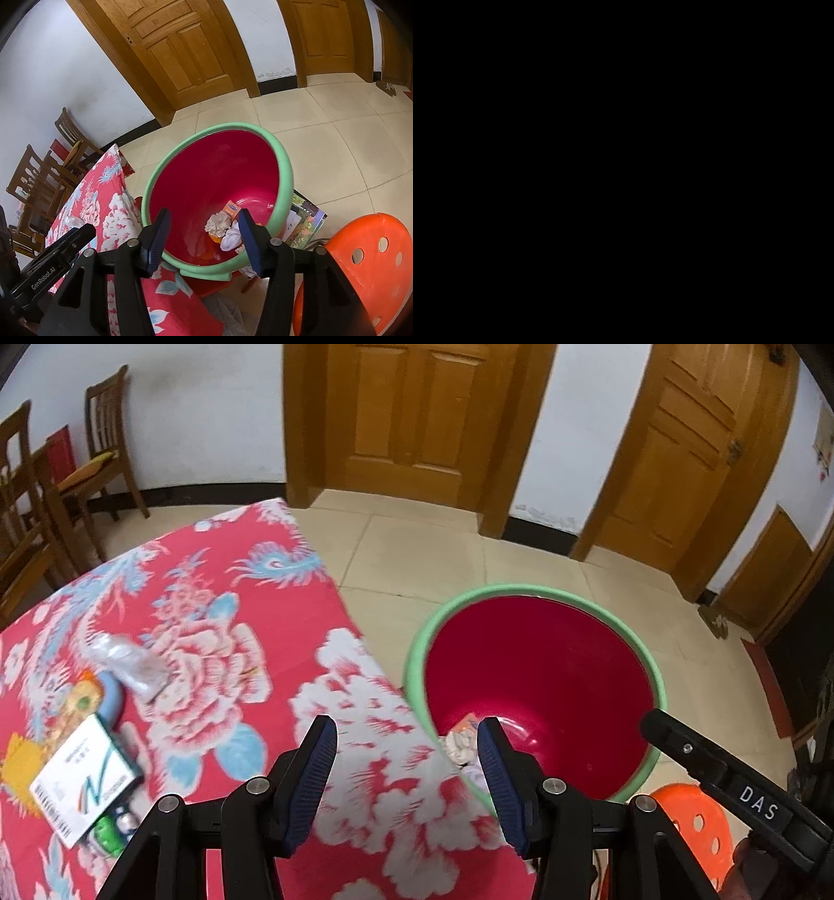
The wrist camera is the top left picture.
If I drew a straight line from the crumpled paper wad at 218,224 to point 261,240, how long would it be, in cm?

approx. 30.4 centimeters

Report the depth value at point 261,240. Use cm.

approx. 8.0 centimeters

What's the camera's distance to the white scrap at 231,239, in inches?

approx. 13.5 inches

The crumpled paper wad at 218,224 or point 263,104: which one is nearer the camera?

the crumpled paper wad at 218,224

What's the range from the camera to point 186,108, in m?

approx. 1.538 meters

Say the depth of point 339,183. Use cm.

approx. 56.0 centimeters

